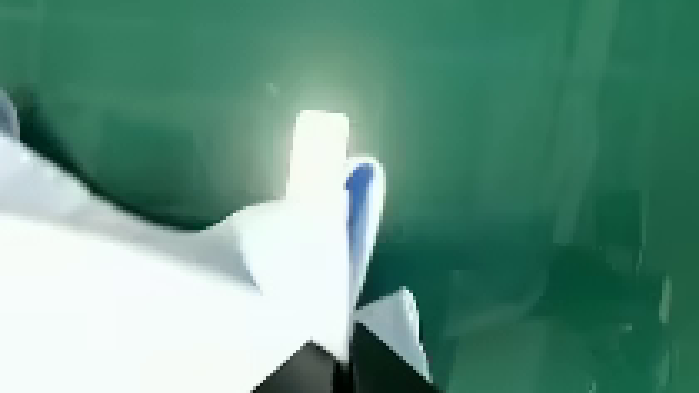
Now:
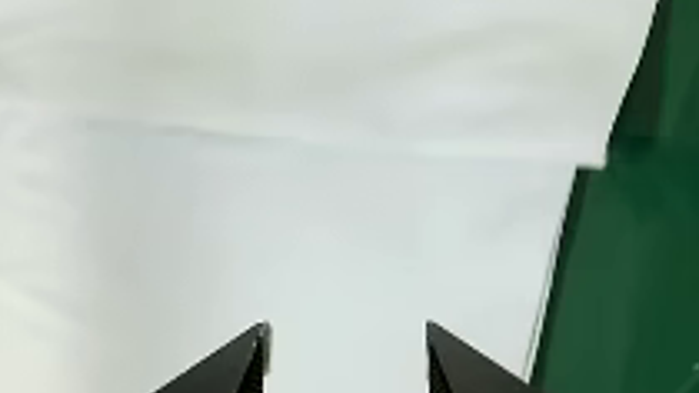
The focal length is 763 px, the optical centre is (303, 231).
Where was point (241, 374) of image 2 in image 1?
on the gripper
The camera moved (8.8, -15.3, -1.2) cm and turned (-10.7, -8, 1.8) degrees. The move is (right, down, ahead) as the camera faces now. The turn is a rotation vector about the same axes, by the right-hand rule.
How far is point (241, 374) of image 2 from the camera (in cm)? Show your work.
Same point in image 1: it moves with the camera, so can't triangulate
Depth by eye ≈ 13.5 cm
